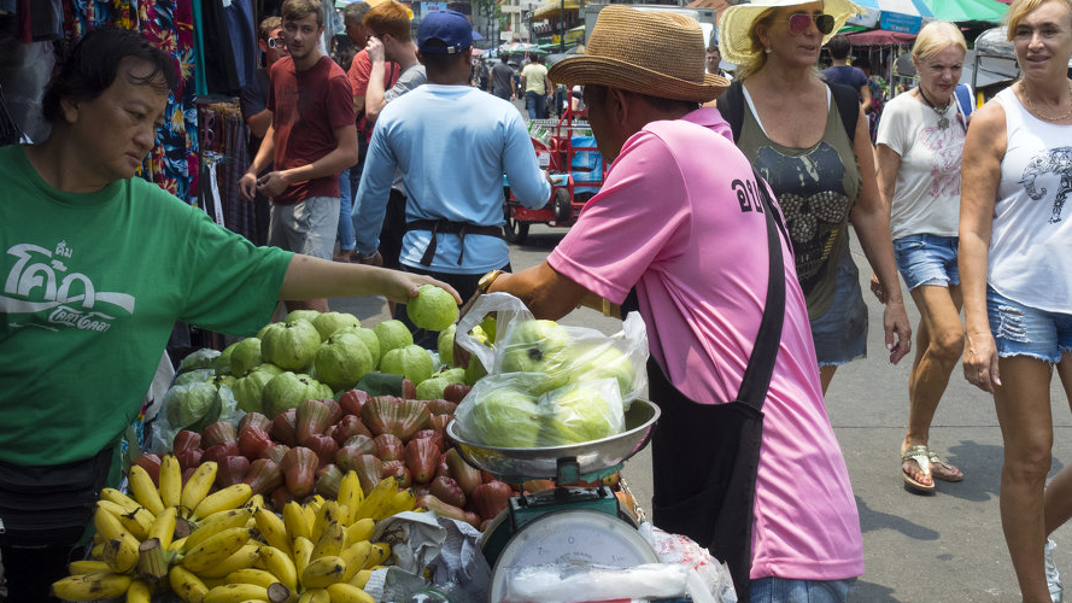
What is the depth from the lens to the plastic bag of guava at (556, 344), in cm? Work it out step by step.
Edge pixels: (455, 333), (646, 360)
True size across the line of sight ~ 37.5 cm
Size in pixels = sqrt((646 - 455)**2 + (360 - 333)**2) = 193 px
Focal length ~ 1240 px
Depth = focal length * true size / size in pixels = 1240 * 37.5 / 193 = 240.9 cm
